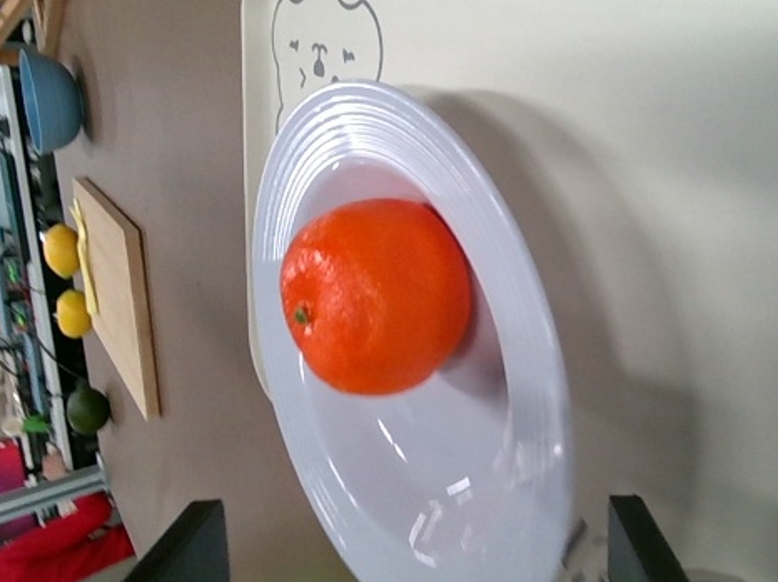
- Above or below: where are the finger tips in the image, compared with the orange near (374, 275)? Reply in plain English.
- The finger tips appear below the orange near (374, 275) in the image.
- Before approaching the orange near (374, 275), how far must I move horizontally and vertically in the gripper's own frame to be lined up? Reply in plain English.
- To center the orange near (374, 275) on the tool axis, the gripper moves 0.7 in left and 2.0 in up.
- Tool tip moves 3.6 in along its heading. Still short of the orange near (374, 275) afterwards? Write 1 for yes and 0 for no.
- 0
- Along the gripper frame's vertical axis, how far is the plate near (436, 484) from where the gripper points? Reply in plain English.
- In the gripper frame, the vertical correction needed to align with the plate near (436, 484) is 1.8 in down.
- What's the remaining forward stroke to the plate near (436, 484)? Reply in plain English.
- Measured along the approach axis, the fingertips are short of the plate by 4.4 in.
